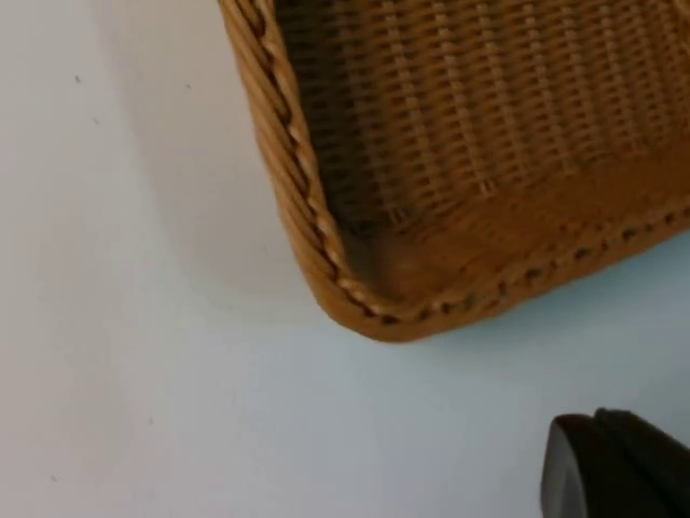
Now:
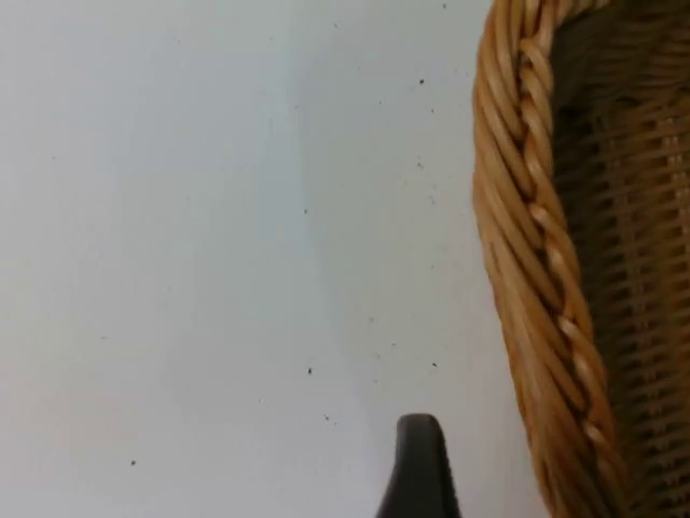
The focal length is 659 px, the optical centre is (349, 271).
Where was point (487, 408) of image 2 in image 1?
[236, 127]
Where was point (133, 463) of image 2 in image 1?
out of view
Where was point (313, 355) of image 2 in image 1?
[83, 71]
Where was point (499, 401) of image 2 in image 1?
[246, 123]
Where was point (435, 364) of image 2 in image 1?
[190, 89]
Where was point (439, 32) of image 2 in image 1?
out of view
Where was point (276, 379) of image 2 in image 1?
[51, 86]
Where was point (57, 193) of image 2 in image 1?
out of view
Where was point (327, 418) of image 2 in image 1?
[99, 123]
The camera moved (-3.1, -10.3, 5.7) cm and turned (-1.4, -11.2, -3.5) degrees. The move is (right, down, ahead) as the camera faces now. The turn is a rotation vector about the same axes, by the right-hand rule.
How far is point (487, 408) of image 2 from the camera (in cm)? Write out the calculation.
Match in image 1: (236, 127)
Lens distortion: small
Corrected for the turn = (236, 127) rotated by (1.4, 11.2, 3.5) degrees = (375, 109)
Parallax in y = 109 − 408 = -299 px
Pixels from centre = 109 − 271 = -162 px
Depth = (focal length × move down − pixels from centre × move ahead) / parallax = (659 × (-10.3) − (-162) × 5.7) / (-299) = (-6787.7 − (-923.4)) / (-299) = -5864.3 / (-299) = 19.6 cm
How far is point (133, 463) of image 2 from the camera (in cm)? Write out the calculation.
Match in image 1: out of view, so can't triangulate
Estimated depth ≈ 17.7 cm
